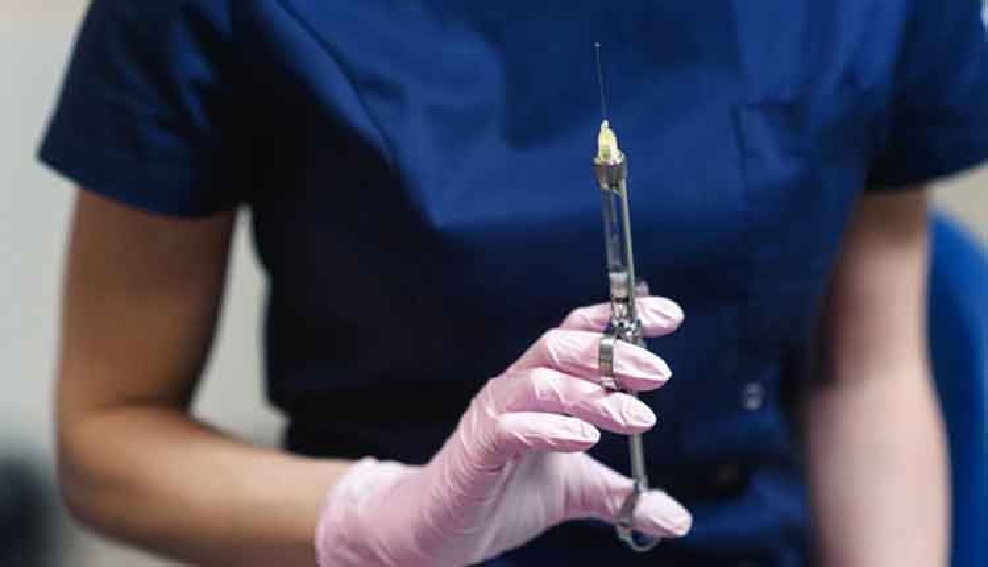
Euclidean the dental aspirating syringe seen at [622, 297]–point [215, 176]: 276 mm
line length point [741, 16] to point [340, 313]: 253 mm
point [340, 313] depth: 1077 mm
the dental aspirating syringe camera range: 868 mm
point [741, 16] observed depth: 1047 mm
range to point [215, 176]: 1056 mm
